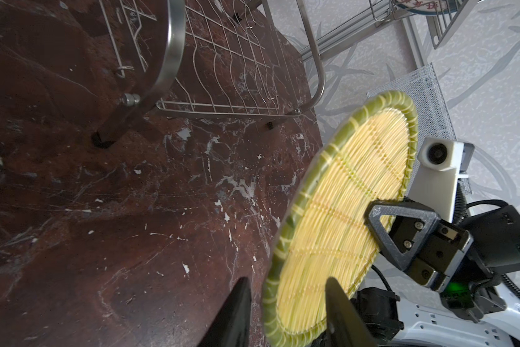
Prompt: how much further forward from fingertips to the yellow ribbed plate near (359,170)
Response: 6.9 centimeters

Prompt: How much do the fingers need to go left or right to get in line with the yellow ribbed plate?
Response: 4.9 centimeters to the right

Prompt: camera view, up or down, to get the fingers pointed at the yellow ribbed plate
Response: up

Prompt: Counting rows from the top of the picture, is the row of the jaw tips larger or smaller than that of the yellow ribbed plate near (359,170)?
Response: larger

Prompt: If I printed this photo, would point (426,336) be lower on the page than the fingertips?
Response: yes

